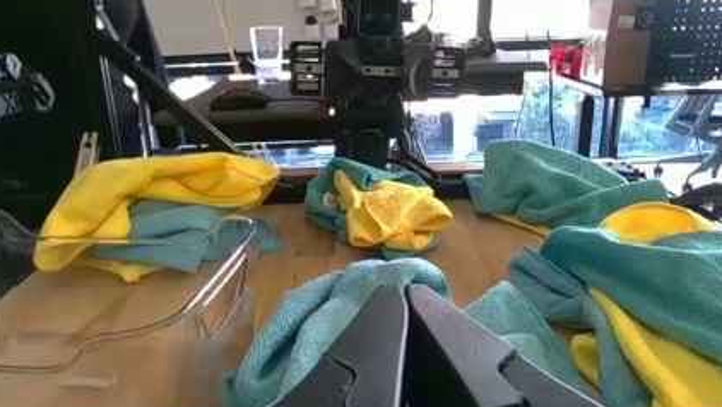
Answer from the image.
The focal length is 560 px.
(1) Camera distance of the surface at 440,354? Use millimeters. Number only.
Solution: 76
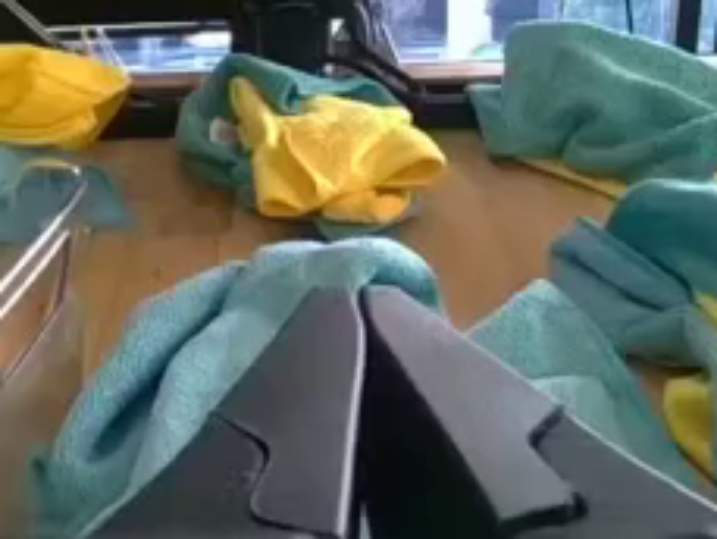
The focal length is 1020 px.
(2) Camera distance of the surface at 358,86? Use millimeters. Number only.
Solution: 692
